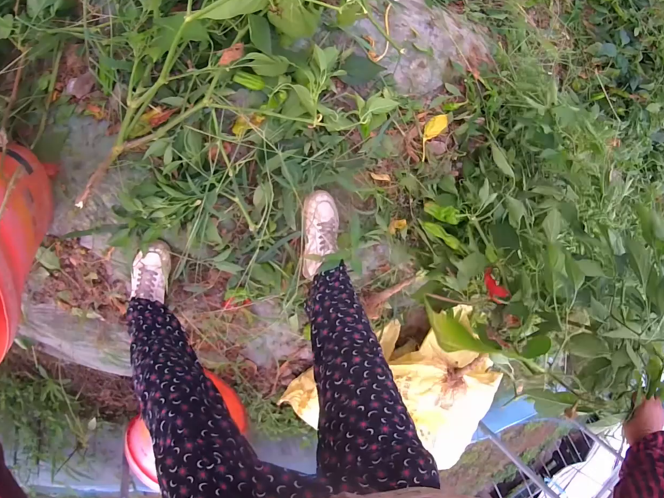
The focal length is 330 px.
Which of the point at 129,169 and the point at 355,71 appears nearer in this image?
the point at 129,169

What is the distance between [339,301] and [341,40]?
53.8cm

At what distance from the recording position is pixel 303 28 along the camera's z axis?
0.44 metres

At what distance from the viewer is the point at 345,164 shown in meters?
0.72

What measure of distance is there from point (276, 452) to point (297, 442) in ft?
0.31

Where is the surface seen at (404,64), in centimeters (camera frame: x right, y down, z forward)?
(15.3, -41.8, 65.1)

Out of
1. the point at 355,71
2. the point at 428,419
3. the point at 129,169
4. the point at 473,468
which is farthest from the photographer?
the point at 473,468

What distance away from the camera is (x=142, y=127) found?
0.54m

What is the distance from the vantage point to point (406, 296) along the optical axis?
39.32 inches

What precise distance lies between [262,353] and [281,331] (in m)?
0.11

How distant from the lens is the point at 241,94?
597mm

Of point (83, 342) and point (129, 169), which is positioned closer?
point (129, 169)

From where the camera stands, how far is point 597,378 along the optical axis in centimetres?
39.8

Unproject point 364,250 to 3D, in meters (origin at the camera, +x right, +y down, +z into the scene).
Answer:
(0.087, 0.003, 0.881)

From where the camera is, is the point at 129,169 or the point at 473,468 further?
the point at 473,468

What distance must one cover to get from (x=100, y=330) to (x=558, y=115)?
1257mm

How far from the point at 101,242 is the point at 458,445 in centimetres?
143.1

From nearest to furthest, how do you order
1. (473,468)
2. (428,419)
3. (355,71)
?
1. (355,71)
2. (428,419)
3. (473,468)

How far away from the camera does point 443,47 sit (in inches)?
25.77

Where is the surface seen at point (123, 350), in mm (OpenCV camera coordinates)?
(-577, 263, 744)

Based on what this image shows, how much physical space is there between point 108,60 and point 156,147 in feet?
0.70

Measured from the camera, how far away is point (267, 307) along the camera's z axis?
2.847 feet

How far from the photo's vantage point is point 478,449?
12.341ft
